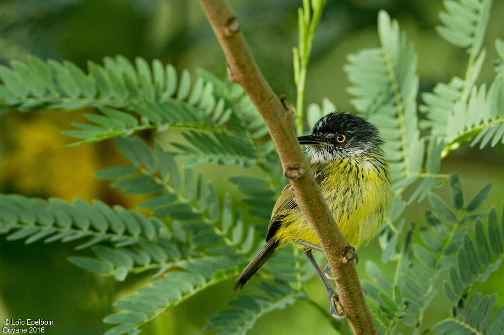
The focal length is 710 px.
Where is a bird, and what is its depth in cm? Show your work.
Position in the image: (339, 187)
Endpoints: (236, 289), (374, 125)
Apparent size = sqrt((374 - 236)^2 + (289 - 125)^2) = 214 px
Actual size: about 8.2 cm
Distance = focal length * actual size / apparent size = 710 * 8.2 / 214 = 27.2 cm
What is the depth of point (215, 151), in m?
0.273
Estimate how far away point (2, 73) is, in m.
0.267
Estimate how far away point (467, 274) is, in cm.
25.1
